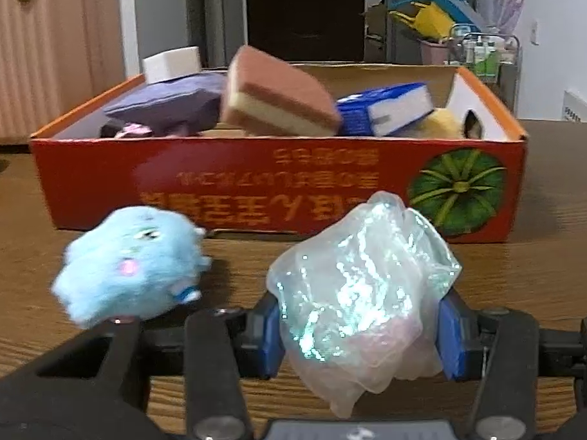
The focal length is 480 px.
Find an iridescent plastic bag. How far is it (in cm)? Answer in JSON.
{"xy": [359, 291], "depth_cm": 12.0}
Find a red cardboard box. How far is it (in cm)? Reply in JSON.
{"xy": [259, 183], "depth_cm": 28.2}
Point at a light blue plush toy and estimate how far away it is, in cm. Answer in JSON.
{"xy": [141, 264], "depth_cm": 21.3}
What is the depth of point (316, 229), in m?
0.296
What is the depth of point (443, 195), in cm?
28.3
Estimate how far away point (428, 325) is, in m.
0.118
